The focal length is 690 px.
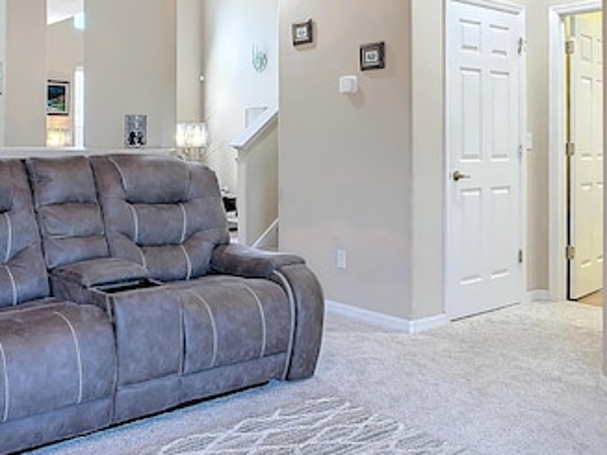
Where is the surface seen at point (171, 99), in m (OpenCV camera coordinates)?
(-0.80, -0.78, 4.06)

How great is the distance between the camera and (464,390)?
333 cm

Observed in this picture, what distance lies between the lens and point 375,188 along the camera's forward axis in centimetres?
429

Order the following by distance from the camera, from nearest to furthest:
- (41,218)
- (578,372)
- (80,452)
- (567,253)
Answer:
(80,452)
(41,218)
(578,372)
(567,253)

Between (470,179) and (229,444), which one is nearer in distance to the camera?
(229,444)

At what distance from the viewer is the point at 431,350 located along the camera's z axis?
392 centimetres

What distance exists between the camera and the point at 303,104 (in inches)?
183

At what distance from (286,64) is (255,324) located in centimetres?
232

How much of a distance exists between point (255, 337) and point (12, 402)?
1.05 metres

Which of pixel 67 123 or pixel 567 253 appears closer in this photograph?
pixel 567 253

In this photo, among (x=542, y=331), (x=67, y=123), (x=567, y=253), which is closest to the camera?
(x=542, y=331)

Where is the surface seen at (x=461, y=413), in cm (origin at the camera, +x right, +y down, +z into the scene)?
(63, 74, 306)

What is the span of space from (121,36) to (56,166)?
1.51m

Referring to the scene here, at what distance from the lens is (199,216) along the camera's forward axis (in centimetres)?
350

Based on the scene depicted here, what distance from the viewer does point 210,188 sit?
3609 millimetres

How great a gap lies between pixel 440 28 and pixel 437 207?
3.53 ft

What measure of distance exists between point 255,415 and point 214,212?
1.10 m

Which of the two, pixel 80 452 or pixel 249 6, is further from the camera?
pixel 249 6

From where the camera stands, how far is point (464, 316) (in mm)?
4607

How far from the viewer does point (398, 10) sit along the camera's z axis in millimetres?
4064

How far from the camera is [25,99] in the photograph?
534 cm

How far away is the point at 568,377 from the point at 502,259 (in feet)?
4.63

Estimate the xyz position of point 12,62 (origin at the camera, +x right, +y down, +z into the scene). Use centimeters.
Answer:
(-234, -132, 518)
